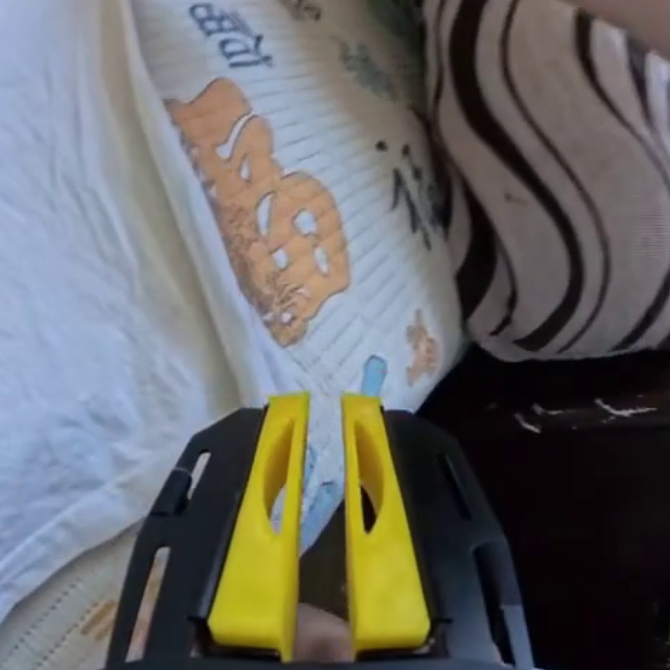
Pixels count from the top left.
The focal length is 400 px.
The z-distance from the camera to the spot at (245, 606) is 5.8 cm.
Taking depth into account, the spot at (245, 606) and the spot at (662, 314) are 39.3 cm apart.
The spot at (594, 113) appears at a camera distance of 25.7 cm.
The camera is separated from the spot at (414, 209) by 31.6 cm.
